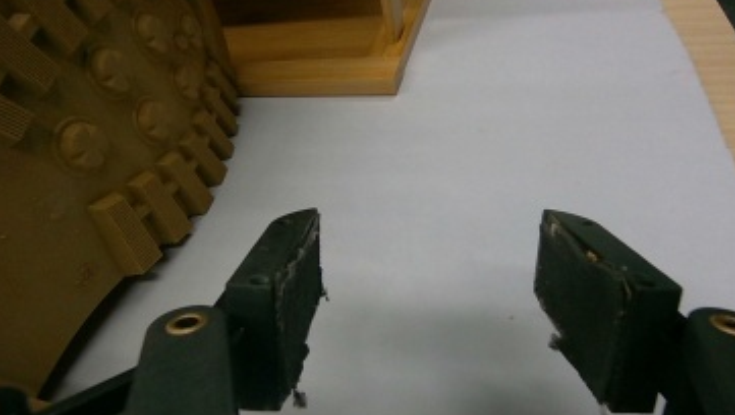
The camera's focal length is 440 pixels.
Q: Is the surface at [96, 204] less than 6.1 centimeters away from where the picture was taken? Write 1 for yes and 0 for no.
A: 0
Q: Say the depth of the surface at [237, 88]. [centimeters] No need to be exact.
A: 25 centimeters
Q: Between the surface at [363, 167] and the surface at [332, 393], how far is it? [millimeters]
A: 98 millimeters
